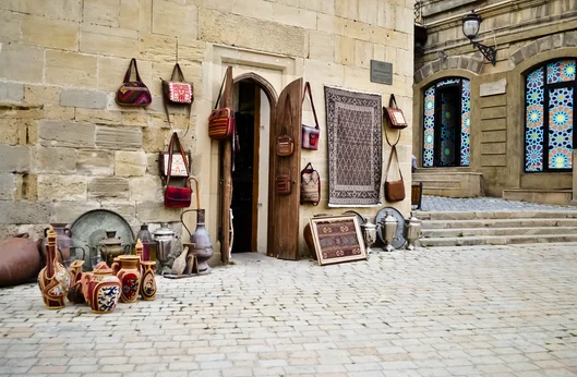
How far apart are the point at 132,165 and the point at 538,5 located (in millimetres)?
11262

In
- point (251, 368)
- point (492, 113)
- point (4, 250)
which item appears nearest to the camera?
point (251, 368)

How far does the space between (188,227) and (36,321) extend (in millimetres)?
2524

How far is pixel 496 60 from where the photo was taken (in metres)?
13.7

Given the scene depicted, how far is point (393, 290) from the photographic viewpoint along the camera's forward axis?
5.04 meters

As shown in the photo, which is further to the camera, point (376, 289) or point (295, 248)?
point (295, 248)

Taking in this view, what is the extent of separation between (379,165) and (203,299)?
3.92m

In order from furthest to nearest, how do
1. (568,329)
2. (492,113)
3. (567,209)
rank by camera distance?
(492,113), (567,209), (568,329)

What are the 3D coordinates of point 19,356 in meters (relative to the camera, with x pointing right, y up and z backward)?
(-1.52, -0.95, -3.04)

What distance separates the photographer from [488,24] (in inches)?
551

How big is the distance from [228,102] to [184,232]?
1.58m

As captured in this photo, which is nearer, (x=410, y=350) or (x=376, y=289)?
(x=410, y=350)

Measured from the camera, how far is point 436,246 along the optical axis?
26.3 ft

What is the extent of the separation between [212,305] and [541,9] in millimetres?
12020

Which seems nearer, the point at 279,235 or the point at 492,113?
the point at 279,235

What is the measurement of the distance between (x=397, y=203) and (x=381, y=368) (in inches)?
204

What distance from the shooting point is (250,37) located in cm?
656

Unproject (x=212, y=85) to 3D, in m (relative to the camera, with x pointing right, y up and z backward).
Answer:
(-0.91, 1.23, -6.36)

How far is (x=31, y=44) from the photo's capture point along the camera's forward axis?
5.34 meters

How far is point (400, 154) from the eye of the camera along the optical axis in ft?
26.2

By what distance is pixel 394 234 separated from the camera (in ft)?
24.8

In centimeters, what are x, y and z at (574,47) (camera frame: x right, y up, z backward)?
(657, 325, -1211)

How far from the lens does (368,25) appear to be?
7.57 metres
